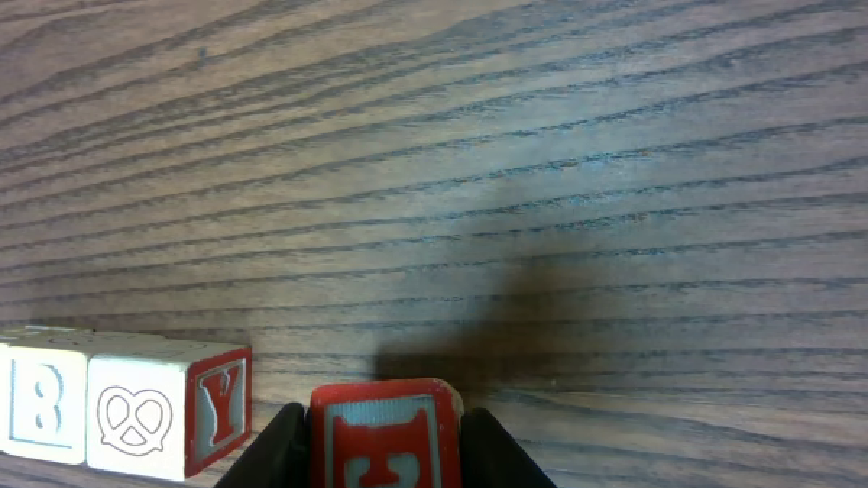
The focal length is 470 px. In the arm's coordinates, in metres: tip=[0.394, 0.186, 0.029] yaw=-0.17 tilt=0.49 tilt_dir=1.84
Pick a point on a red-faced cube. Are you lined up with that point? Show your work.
Red-faced cube: at (384, 422)
Going straight down, the gripper lands at: (399, 431)
Offset right in the image ≈ 0.000 m
Offset up in the image ≈ 0.006 m
Image right, in the arm's axes = (cos(yaw), sin(yaw)) = (cos(-0.17), sin(-0.17)) = (0.986, -0.169)
Image up, in the arm's axes = (-sin(yaw), cos(yaw)) = (0.169, 0.986)
Move = offset right × image right + offset up × image up = 0.000 × (0.986, -0.169) + 0.006 × (0.169, 0.986) = (0.001, 0.006) m
Target = tip + move = (0.394, 0.186) + (0.001, 0.006) = (0.395, 0.192) m
Length of the move = √(0.001² + 0.006²) = 0.006 m
Lined up (within 0.02 m)? 0.006 < 0.02, so yes
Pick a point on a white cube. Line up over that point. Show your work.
White cube: at (168, 410)
Going straight down, the gripper lands at: (399, 431)
Offset right in the image ≈ -0.061 m
Offset up in the image ≈ -0.002 m
Image right, in the arm's axes = (cos(yaw), sin(yaw)) = (cos(-0.17), sin(-0.17)) = (0.986, -0.169)
Image up, in the arm's axes = (-sin(yaw), cos(yaw)) = (0.169, 0.986)
Move = offset right × image right + offset up × image up = -0.061 × (0.986, -0.169) + (-0.002) × (0.169, 0.986) = (-0.060, 0.008) m
Target = tip + move = (0.394, 0.186) + (-0.060, 0.008) = (0.334, 0.194) m
Length of the move = √((-0.060)² + 0.008²) = 0.061 m
Already lined up (within 0.02 m)? 0.061 ≥ 0.02, so no
